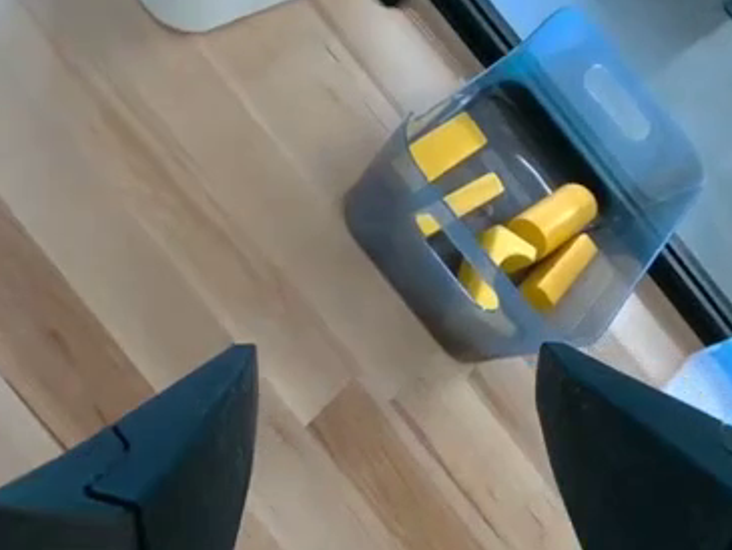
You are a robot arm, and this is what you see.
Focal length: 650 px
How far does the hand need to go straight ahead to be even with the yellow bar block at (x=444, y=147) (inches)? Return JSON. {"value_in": 11.6}
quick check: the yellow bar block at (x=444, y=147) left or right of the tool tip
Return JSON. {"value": "right"}
